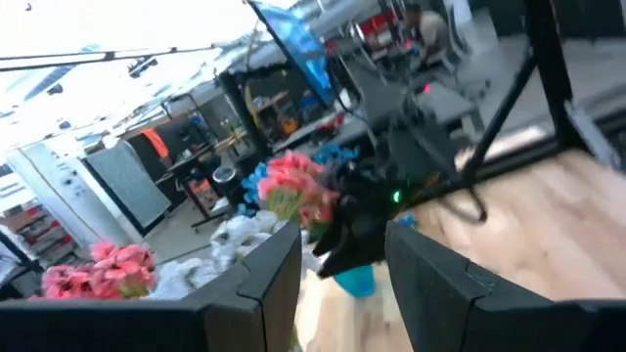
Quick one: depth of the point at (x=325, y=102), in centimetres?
Looks like 107.5 centimetres.
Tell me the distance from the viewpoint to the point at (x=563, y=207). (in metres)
I'd say 0.548 metres.
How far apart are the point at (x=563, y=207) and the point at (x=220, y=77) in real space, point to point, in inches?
That's roughly 41.5 inches.
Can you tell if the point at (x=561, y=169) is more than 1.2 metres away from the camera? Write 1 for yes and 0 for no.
0
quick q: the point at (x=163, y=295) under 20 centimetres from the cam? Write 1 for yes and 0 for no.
0
